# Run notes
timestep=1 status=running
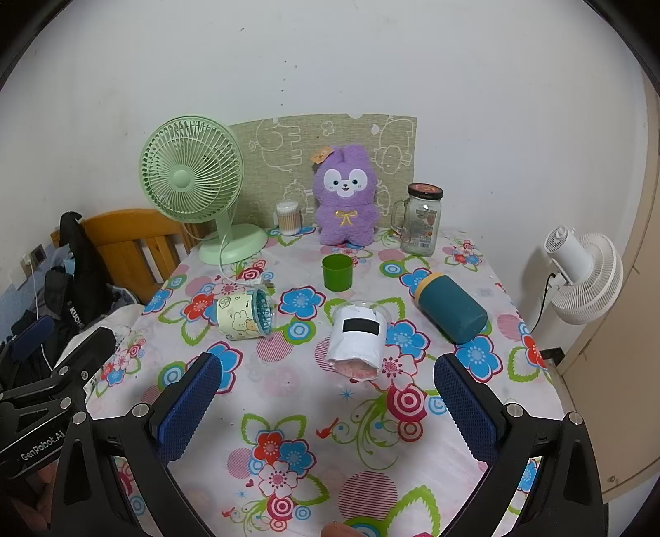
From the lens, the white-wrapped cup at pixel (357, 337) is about 276 mm away.
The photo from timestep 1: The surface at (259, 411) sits 267 mm from the camera.
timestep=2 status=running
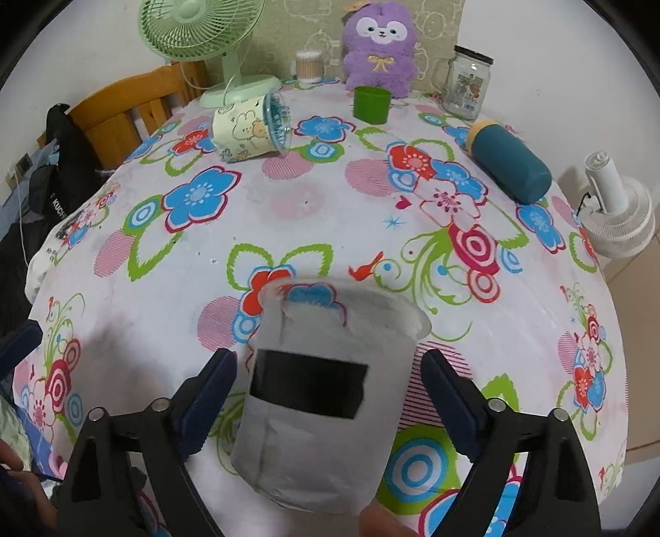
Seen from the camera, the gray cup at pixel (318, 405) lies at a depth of 74 mm.
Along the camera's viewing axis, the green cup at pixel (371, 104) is 269 mm out.
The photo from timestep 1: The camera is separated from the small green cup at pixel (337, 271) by 411 mm.
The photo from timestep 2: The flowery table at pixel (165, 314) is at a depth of 154 mm.
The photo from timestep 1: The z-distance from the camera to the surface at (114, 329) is 500 mm.
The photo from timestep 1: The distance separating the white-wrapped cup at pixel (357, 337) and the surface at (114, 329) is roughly 656 mm.
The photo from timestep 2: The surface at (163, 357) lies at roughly 138 mm from the camera.
